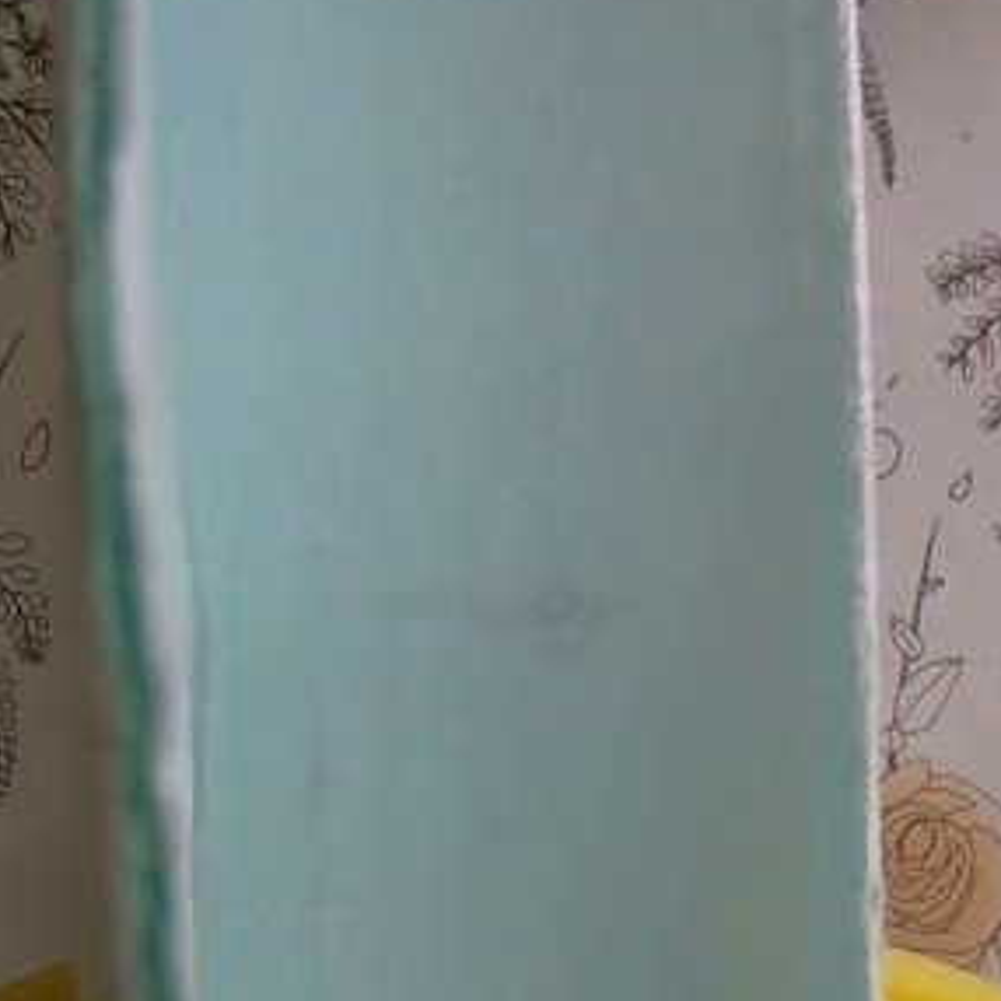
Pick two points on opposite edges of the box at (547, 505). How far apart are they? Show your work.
Physical size ~ 3.8 cm
Opposite edges: (97, 515), (863, 499)
Apparent size = sqrt((863 - 97)**2 + (515 - 499)**2) = 766 px
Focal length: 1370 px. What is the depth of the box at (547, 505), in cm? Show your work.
Distance = focal length * physical size / apparent size = 1370 * 3.8 / 766 = 6.8 cm
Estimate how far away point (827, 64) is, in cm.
6.9
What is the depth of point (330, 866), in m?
0.064
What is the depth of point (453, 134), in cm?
6.7
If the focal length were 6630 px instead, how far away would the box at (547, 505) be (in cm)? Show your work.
Distance = focal length * physical size / apparent size = 6630 * 3.8 / 766 = 32.9 cm
